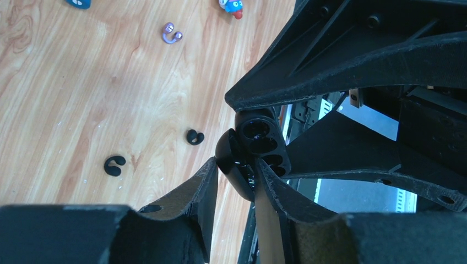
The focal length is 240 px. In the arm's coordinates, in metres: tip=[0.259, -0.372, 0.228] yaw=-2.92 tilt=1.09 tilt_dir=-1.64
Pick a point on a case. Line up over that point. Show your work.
Case: at (256, 145)
Where the gripper would land: (235, 162)
Gap right in the picture ≈ 0.003 m
Gap up in the picture ≈ 0.010 m
Picture right, in the arm's axes = (cos(yaw), sin(yaw)) = (cos(-2.92), sin(-2.92)) = (-0.976, -0.220)
Picture up, in the arm's axes = (-sin(yaw), cos(yaw)) = (0.220, -0.976)
Move = gap right × picture right + gap up × picture up = 0.003 × (-0.976, -0.220) + 0.010 × (0.220, -0.976) = (-0.001, -0.010) m
Target = tip + move = (0.259, -0.372) + (-0.001, -0.010) = (0.258, -0.382) m
Length of the move = √((-0.001)² + (-0.010)²) = 0.010 m
Lined up to begin with (within 0.02 m)? 0.010 < 0.02, so yes
